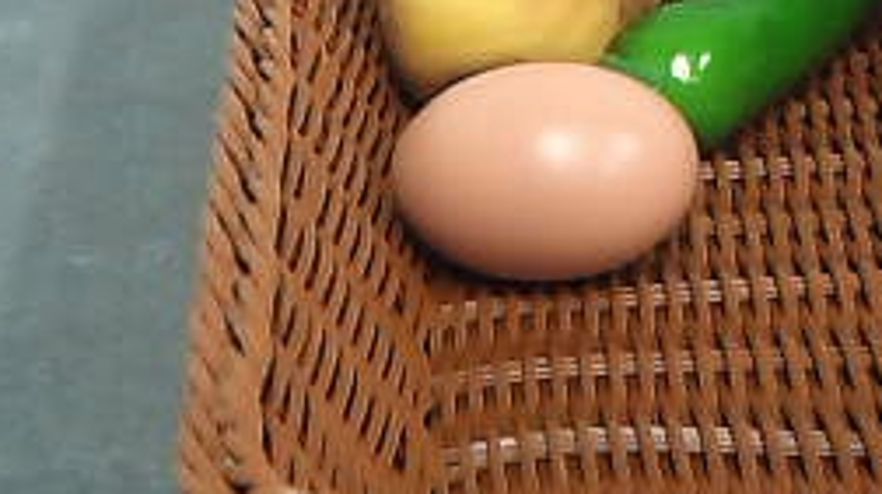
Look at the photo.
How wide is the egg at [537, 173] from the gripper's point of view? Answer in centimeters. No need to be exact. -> 6
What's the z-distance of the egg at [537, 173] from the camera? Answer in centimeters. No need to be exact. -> 30
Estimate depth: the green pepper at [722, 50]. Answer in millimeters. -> 340
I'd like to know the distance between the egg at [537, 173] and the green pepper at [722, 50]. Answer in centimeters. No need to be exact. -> 7
